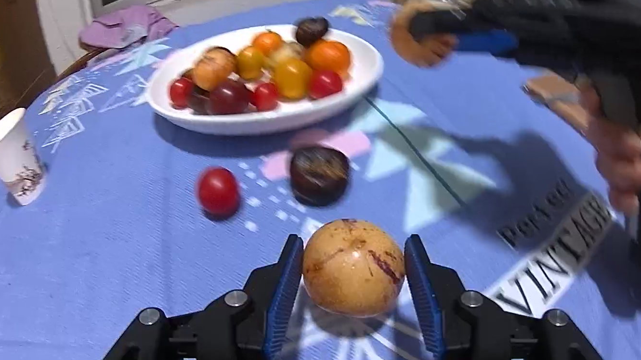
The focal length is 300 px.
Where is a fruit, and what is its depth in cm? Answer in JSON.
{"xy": [352, 266], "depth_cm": 10.8}
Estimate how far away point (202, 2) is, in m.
1.07
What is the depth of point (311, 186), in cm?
18.9
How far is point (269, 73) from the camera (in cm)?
31.1
